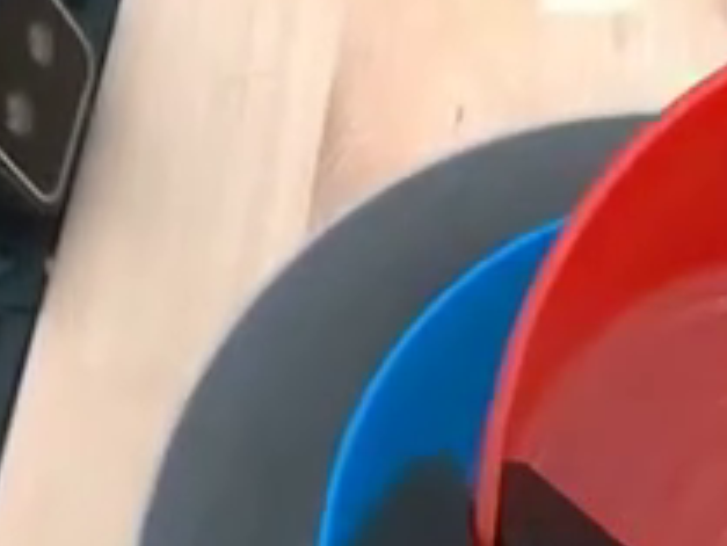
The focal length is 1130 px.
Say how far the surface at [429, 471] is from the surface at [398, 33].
The Euclidean distance from the surface at [429, 471] to the surface at [398, 33] measures 18.5 centimeters.
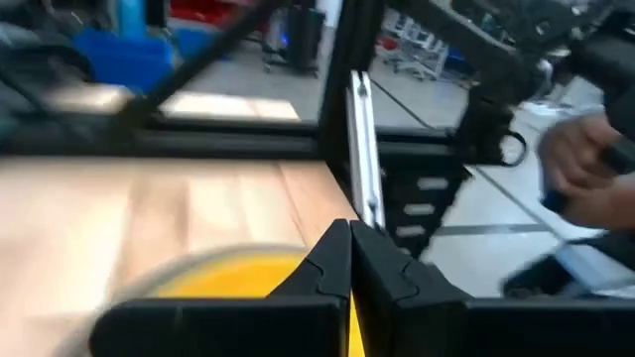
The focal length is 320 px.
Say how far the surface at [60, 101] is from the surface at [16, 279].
The Euclidean distance from the surface at [60, 101] to the surface at [16, 279] measures 25.2 centimeters.
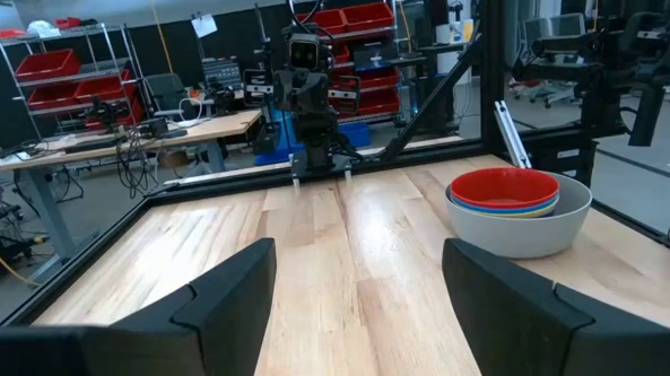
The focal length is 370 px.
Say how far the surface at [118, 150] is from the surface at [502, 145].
The Euclidean distance from the surface at [118, 150] to the surface at [502, 145] measures 217.5 centimeters.
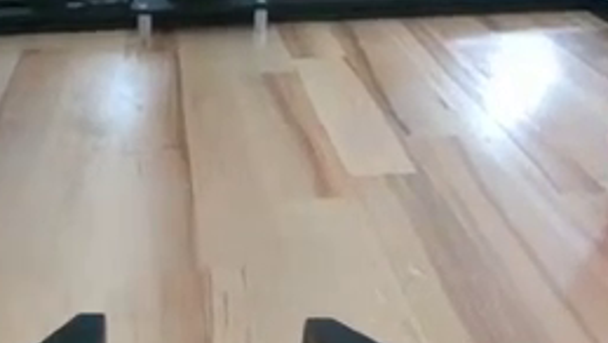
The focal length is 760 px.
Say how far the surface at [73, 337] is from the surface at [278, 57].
The Euclidean distance from the surface at [73, 337] to the surface at [278, 57] measures 57.5 centimeters.
